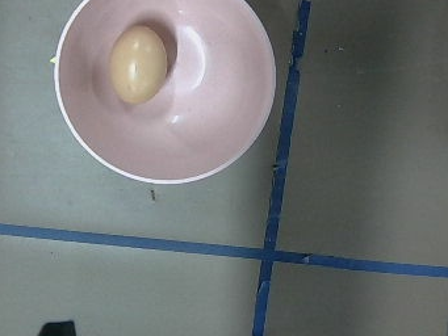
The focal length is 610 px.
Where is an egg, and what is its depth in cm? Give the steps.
Position in the image: (138, 63)
Edge pixels: (137, 25), (137, 104)
Span in the image = 104 − 25 = 79 px
Real span ≈ 5.8 cm
Distance from the camera = focal length × real span ÷ span in the image = 610 × 5.8 ÷ 79 = 44.8 cm
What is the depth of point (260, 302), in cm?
52.7
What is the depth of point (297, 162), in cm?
49.6
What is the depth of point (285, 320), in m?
0.532
